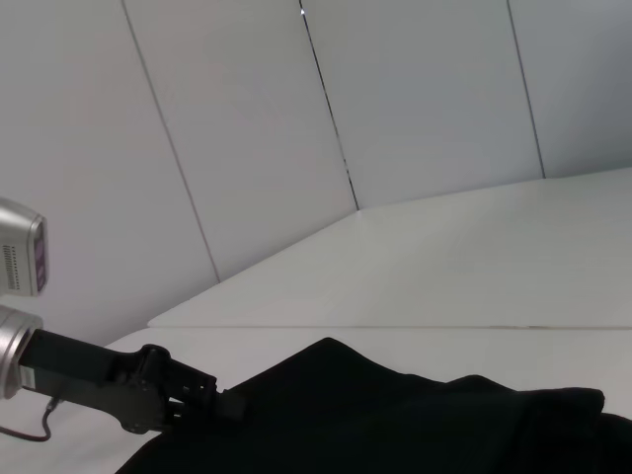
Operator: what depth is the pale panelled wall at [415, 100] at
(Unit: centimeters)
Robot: 110.0 cm from the camera.
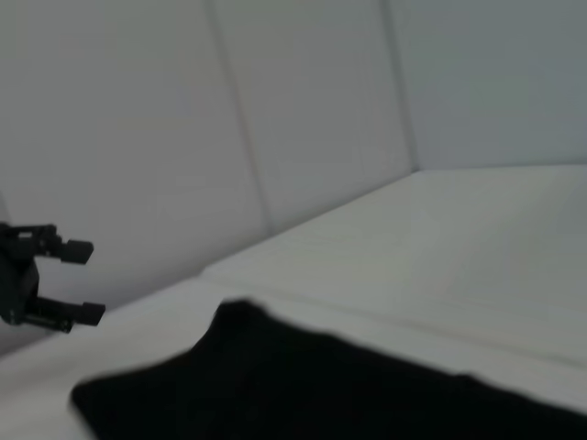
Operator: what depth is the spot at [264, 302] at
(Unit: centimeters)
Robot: 66.6 cm from the camera.
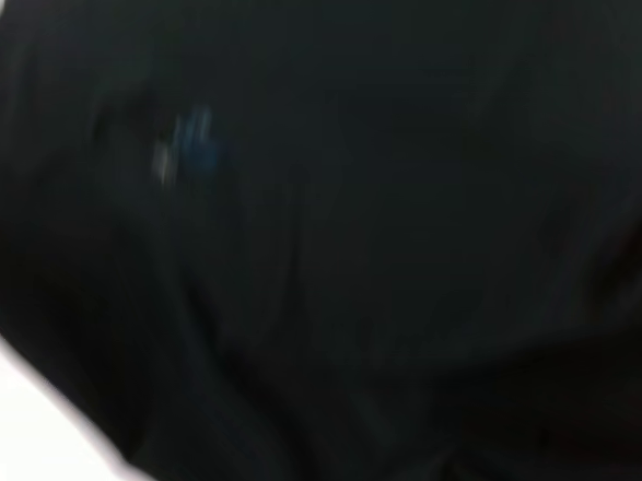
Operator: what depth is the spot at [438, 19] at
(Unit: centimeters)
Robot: 27.8 cm from the camera.
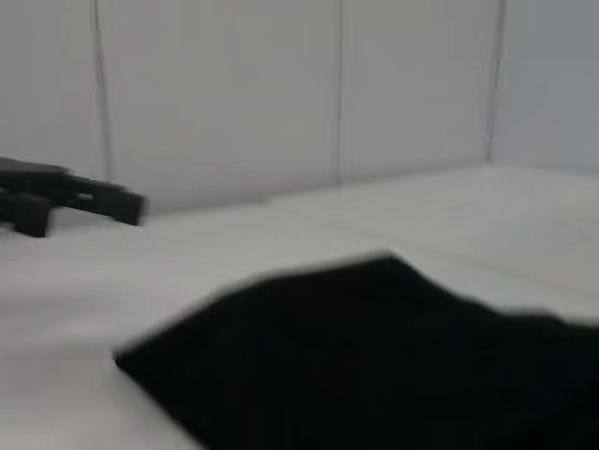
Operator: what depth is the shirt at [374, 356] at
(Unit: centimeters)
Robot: 36.9 cm from the camera.
